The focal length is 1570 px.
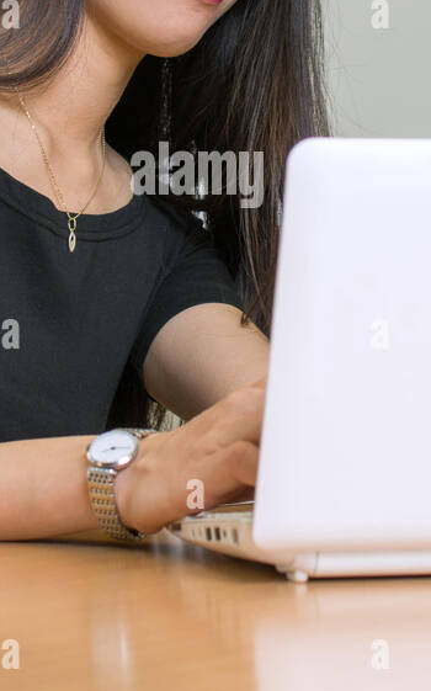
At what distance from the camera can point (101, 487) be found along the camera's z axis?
0.88 meters

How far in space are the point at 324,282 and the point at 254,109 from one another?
35.0 inches

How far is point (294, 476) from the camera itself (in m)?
0.72

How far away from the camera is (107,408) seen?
1455 mm

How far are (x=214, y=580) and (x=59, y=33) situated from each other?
680 millimetres

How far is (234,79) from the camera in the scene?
1565mm

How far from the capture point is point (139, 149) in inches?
63.0

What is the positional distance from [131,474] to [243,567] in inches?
3.7

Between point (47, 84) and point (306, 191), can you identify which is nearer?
point (306, 191)

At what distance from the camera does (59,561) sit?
852 mm

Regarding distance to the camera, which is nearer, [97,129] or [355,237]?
[355,237]

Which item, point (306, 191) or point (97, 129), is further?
point (97, 129)

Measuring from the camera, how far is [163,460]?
866mm

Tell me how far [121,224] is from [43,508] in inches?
22.7

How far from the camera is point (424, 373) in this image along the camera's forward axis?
2.32ft

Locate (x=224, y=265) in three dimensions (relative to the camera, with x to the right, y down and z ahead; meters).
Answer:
(0.01, -0.08, 1.56)

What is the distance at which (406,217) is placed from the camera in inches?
27.2

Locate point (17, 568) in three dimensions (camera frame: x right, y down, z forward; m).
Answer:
(-0.10, 0.12, 0.82)

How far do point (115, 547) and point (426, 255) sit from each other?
30cm

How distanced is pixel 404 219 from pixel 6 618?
246 mm

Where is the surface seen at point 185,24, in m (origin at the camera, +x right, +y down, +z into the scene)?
(-0.03, -0.29, 1.38)
